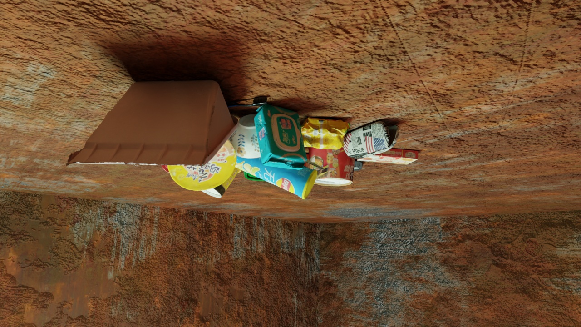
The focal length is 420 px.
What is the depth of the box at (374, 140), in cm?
96.1
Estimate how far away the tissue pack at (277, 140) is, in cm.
84.5
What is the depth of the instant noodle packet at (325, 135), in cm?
95.2
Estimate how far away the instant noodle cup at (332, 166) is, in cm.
109.3
